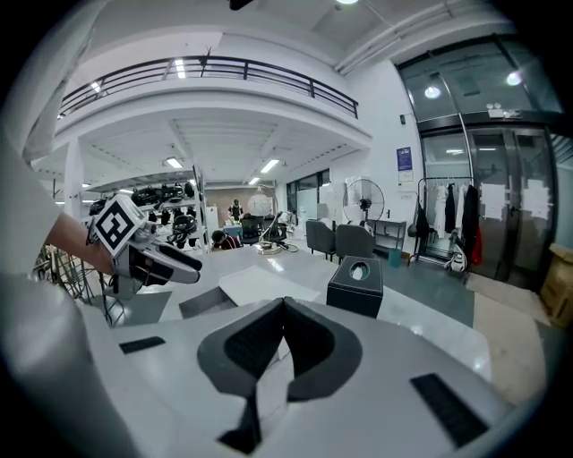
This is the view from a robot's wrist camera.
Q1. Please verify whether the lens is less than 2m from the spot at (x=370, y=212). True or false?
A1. False

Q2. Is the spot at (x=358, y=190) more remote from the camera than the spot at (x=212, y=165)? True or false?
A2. False

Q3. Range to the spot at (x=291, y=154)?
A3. 3.55m

